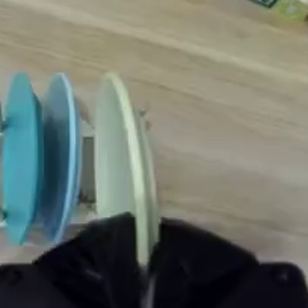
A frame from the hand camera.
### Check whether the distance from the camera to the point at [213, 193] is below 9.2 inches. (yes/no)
no

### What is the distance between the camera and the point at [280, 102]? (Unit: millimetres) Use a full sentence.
Seen from the camera, the point at [280, 102] lies at a depth of 491 millimetres.

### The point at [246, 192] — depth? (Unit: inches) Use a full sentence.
The camera is separated from the point at [246, 192] by 18.4 inches.

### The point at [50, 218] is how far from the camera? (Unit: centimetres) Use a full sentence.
The camera sees the point at [50, 218] at a depth of 33.6 centimetres.

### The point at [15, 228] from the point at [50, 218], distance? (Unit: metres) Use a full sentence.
The 3D distance between the point at [15, 228] and the point at [50, 218] comes to 0.025 metres.

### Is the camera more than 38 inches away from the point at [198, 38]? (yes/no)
no

